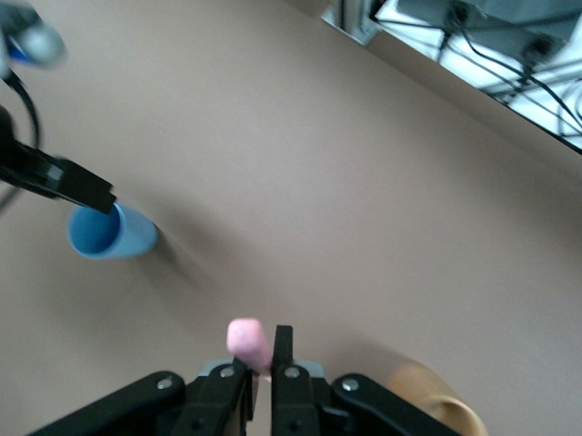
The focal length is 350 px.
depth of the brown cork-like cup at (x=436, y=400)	13.8 inches.
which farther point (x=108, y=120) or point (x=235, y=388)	Point (x=108, y=120).
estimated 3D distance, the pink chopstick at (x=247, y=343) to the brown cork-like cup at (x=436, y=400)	12.2 inches.
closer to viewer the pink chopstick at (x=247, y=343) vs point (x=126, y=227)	The pink chopstick at (x=247, y=343).
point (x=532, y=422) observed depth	17.3 inches.
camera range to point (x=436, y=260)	18.9 inches.
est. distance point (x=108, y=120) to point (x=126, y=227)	9.3 inches.
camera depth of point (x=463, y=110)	19.6 inches.
